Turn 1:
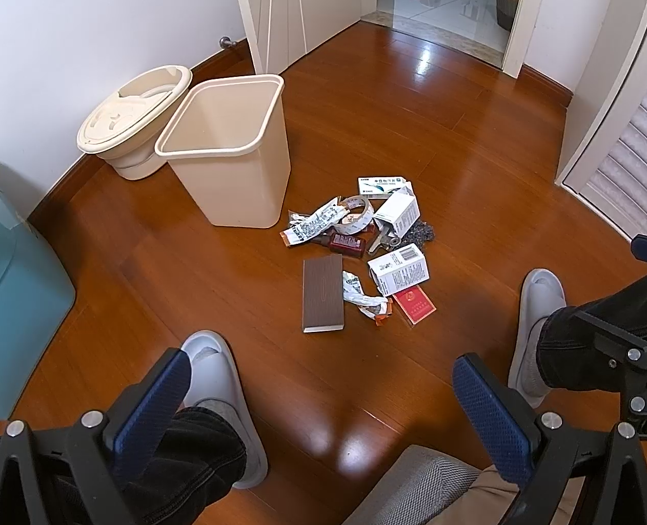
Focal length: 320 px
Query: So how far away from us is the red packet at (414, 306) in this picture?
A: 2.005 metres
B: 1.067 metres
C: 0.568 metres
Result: C
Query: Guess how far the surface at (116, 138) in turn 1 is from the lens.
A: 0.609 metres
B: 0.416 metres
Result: A
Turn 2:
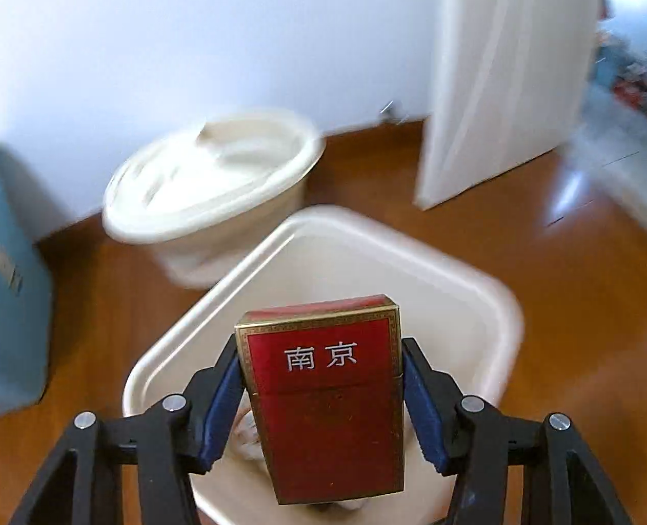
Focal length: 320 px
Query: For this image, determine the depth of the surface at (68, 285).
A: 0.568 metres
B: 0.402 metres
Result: A
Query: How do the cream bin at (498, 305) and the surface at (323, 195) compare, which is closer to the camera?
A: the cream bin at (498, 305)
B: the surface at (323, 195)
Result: A
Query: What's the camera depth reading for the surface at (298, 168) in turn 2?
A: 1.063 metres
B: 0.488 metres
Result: B
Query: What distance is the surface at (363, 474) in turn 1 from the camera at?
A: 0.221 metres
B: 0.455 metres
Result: B
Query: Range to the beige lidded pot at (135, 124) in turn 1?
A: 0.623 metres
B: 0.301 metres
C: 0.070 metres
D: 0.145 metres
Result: A
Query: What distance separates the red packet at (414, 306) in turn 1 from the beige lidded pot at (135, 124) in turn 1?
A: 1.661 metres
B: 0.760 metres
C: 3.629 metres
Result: B
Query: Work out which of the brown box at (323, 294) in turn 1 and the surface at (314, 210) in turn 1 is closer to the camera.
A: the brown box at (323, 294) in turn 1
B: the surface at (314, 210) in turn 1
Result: A
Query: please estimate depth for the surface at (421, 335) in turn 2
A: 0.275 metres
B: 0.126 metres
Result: A
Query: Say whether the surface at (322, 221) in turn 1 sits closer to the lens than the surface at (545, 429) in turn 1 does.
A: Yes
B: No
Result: B
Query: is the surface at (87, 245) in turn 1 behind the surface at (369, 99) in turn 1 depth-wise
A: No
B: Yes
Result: A
